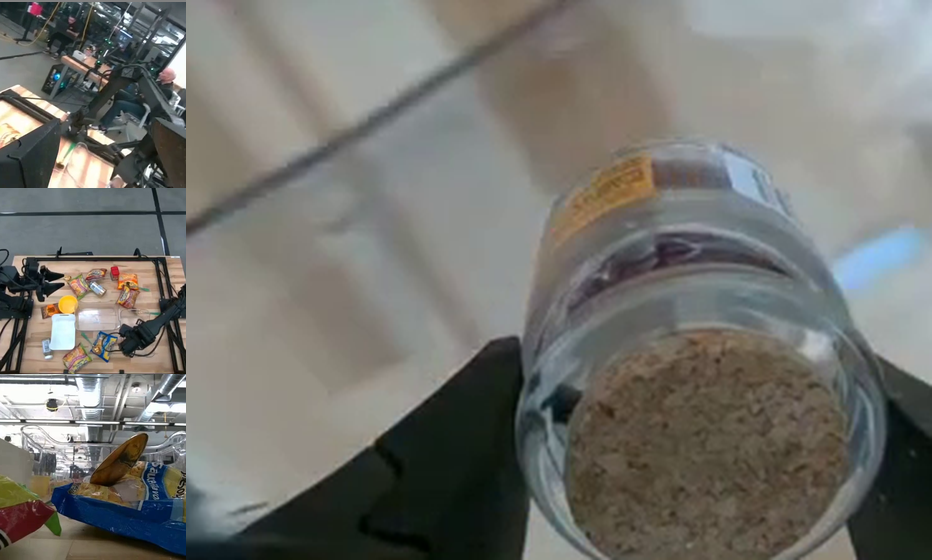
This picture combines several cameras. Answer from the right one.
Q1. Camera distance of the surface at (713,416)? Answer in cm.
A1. Somewhere near 8.3 cm.

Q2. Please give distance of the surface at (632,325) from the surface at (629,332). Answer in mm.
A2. Around 1 mm.

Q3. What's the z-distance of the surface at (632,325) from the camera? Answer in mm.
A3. I'd estimate 84 mm.

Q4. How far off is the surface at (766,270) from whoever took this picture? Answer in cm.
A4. Roughly 9.0 cm from the viewpoint.

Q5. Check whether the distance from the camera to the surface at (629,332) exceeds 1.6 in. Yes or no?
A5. Yes.

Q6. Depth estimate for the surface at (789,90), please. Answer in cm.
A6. It's about 20.4 cm away.

